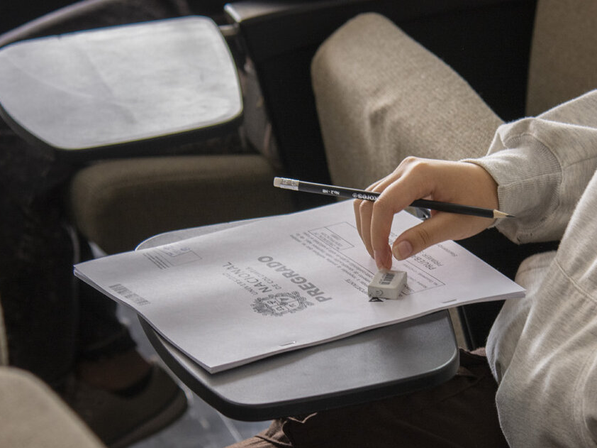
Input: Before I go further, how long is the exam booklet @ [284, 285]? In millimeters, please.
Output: 313 mm
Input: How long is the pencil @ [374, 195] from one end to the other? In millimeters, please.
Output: 183 mm
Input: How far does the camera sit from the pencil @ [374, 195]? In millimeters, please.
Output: 895 mm
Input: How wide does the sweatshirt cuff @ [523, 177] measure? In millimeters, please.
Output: 70 mm
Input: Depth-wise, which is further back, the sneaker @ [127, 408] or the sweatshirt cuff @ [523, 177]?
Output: The sneaker
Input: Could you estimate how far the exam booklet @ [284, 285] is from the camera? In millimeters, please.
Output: 862 mm
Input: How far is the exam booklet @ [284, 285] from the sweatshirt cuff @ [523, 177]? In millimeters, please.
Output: 221 mm
